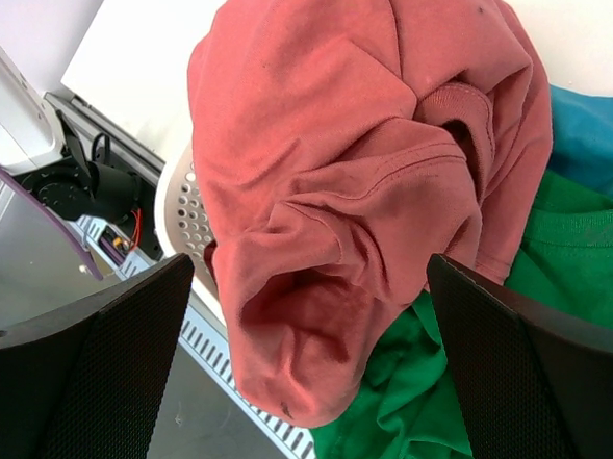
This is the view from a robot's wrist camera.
I need to line up with the green garment at pixel (573, 264). How far sideways? 5.1 inches to the right.
Estimate depth: the green garment at pixel (573, 264). Around 7.8 inches.
